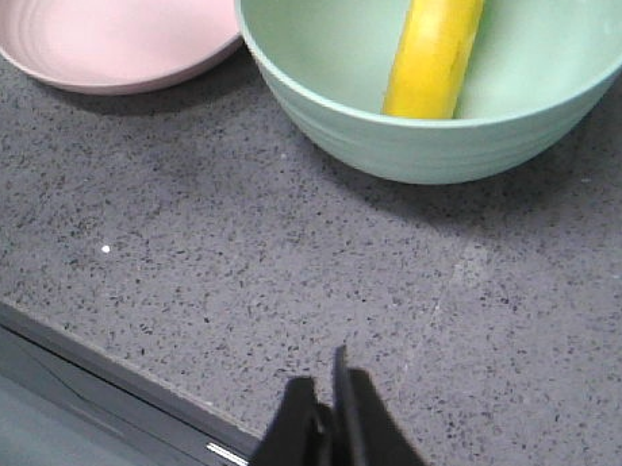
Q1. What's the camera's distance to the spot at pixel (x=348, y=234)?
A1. about 36.1 cm

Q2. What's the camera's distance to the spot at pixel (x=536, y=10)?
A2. about 39.1 cm

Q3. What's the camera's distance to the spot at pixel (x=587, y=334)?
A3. about 31.8 cm

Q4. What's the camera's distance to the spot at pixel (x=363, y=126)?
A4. about 28.1 cm

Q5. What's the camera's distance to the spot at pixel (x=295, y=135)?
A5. about 40.1 cm

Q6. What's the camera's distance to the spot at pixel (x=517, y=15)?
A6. about 39.7 cm

